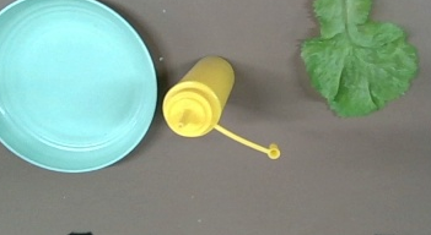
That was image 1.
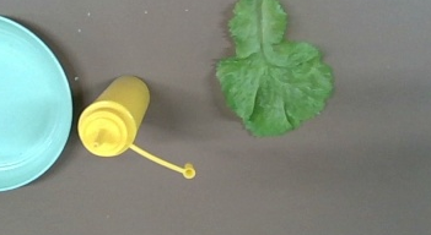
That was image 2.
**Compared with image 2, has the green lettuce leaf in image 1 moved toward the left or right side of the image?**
Right.

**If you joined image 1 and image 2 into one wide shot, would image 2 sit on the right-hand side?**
Yes.

